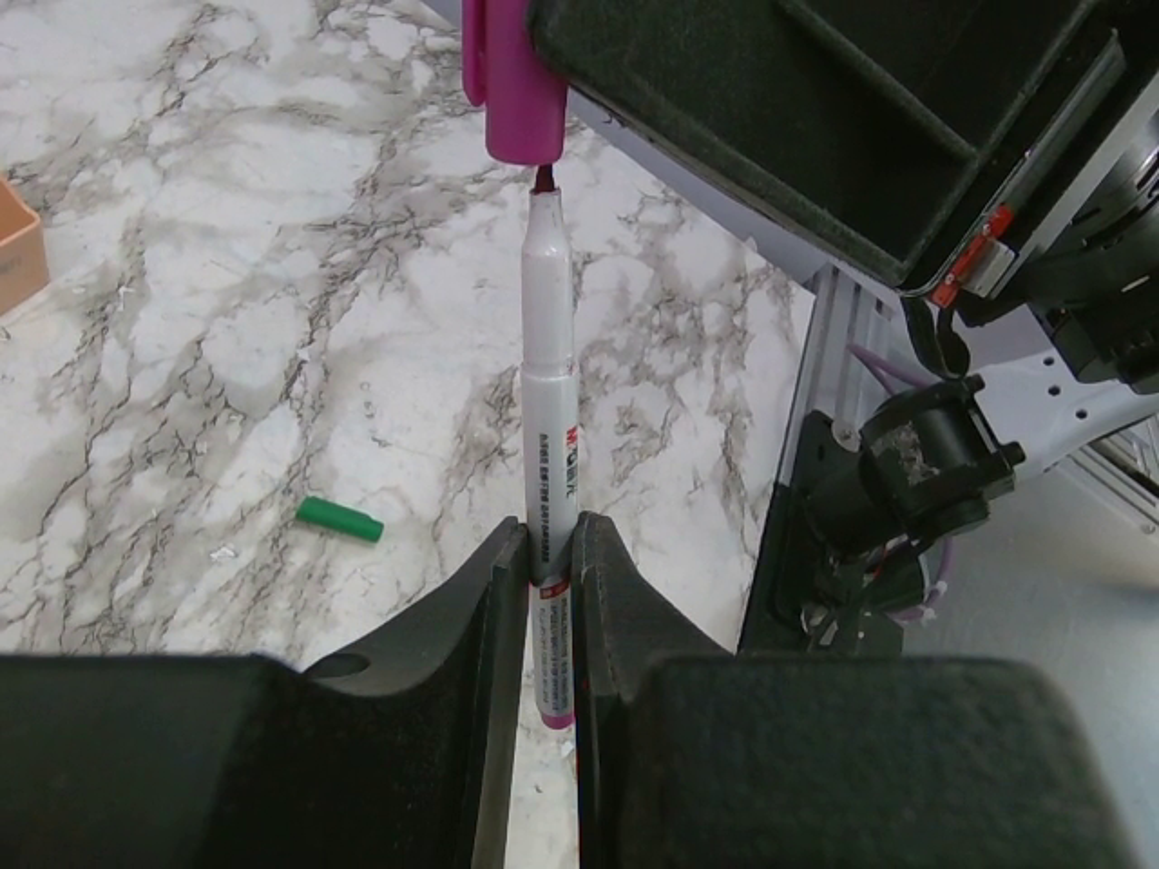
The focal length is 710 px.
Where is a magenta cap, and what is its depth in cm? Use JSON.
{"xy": [509, 80], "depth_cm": 9.1}
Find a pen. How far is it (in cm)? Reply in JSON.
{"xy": [549, 379], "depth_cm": 11.7}
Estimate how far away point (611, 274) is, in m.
0.55
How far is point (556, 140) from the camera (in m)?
0.10
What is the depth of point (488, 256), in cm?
49.8
